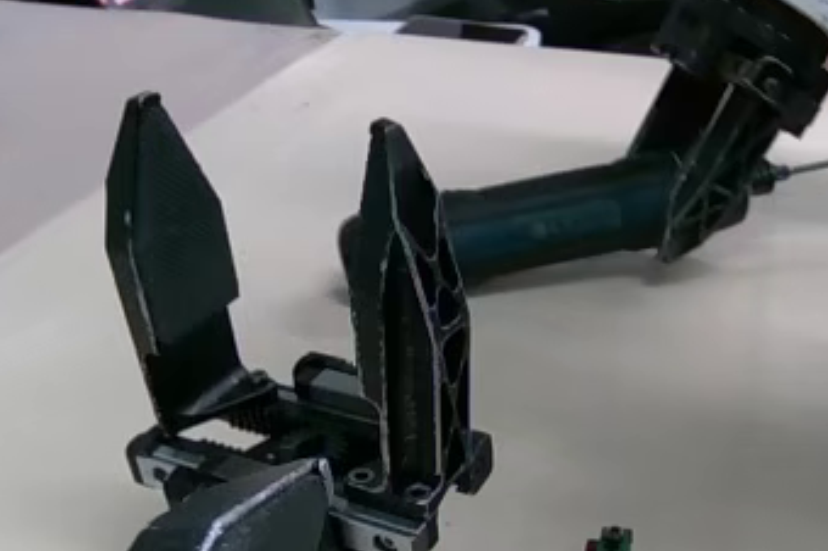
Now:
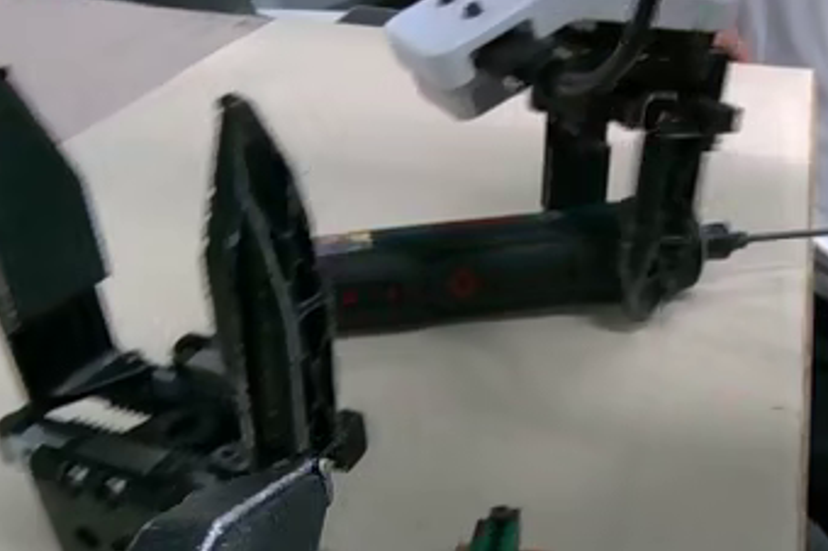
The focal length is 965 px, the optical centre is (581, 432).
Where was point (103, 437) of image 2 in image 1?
[231, 457]
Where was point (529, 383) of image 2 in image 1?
[625, 400]
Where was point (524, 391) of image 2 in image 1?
[621, 408]
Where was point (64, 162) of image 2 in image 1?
[207, 186]
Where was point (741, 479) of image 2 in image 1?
out of view
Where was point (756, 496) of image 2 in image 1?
out of view
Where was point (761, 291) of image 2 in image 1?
out of view
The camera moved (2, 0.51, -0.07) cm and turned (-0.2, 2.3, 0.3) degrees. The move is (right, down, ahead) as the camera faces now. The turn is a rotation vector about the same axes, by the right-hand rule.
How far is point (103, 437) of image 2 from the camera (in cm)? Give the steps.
Same point in image 1: (231, 457)
Lens distortion: small
Without the rotation = (231, 457) rotated by (0.2, -2.3, -0.3) degrees = (187, 456)
Disparity in x = 187 - 103 = 84 px
Pixels from centre = 187 - 581 = -394 px
Depth = (focal length * move right - pixels from centre * move ahead) / disparity = (965 * 2 - (-394) * (-0.07)) / 84 = (1930 - 27.58) / 84 = 1902.42 / 84 = 22.6 cm
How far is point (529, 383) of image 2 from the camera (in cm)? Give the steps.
Same point in image 1: (625, 400)
Lens distortion: small
Without the rotation = (625, 400) rotated by (0.2, -2.3, -0.3) degrees = (586, 397)
Disparity in x = 586 - 529 = 57 px
Pixels from centre = 586 - 581 = 5 px
Depth = (focal length * move right - pixels from centre * move ahead) / disparity = (965 * 2 - 5 * (-0.07)) / 57 = (1930 - (-0.35)) / 57 = 1930.35 / 57 = 33.9 cm
